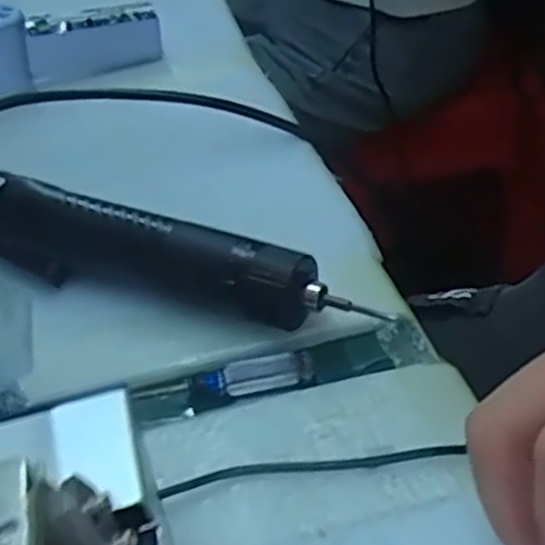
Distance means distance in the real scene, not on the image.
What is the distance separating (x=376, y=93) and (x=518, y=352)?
1.627ft

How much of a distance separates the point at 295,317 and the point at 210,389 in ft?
0.152

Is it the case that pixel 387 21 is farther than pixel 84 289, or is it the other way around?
pixel 387 21

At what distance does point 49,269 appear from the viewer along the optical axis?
37.4cm

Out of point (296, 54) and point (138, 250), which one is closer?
point (138, 250)

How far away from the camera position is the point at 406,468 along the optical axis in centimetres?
27.9

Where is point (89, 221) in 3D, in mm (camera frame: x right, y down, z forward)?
(-85, -24, 363)

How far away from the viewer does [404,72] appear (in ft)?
2.762

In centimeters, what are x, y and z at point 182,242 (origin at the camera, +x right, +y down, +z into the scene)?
(-3.9, -1.3, 34.2)

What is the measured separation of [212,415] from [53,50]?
1.167 feet

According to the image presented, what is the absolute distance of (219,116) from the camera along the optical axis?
46.8cm

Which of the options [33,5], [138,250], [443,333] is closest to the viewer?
[138,250]

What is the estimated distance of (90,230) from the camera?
0.363m

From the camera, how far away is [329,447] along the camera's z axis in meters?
0.288

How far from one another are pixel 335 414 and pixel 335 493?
0.116 ft

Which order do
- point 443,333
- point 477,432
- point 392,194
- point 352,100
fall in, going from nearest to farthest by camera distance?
1. point 477,432
2. point 443,333
3. point 352,100
4. point 392,194

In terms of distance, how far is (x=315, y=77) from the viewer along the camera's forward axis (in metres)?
0.837

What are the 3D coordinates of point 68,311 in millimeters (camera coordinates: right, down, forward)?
(-95, 18, 366)

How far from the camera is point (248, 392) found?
325 millimetres

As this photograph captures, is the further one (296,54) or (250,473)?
(296,54)

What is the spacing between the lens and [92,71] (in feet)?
1.895

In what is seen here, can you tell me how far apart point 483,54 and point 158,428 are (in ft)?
2.353

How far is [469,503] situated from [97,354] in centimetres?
16.4
